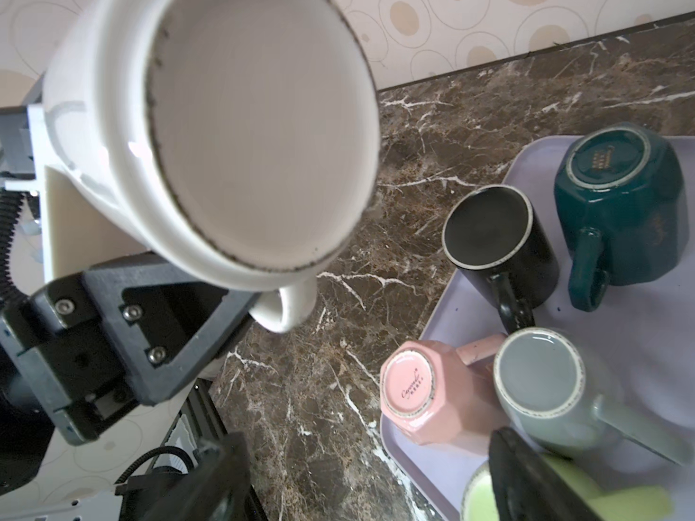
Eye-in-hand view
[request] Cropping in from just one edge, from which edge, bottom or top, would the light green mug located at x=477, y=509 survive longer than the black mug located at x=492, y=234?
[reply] top
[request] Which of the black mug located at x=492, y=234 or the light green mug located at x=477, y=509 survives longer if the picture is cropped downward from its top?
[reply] the light green mug
